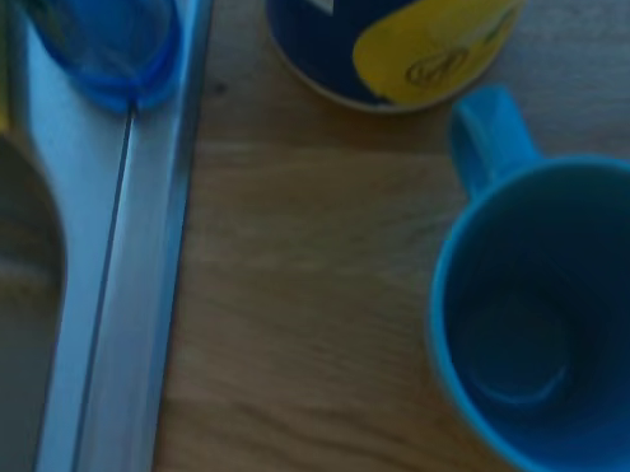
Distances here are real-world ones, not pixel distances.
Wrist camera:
the point at <626, 104> / the point at <348, 388> distance: 16.5 centimetres
true distance the point at <355, 307> to the point at <317, 174>: 5.8 centimetres
Euclidean distance the point at <57, 158> to the point at <385, 209>: 13.8 centimetres
the point at <385, 209> camera distance: 31.6 centimetres
viewer distance to the point at <57, 158>: 31.8 centimetres
the point at <626, 104> depth from viewpoint: 32.2 centimetres
distance camera to the point at <603, 54>: 32.6 centimetres
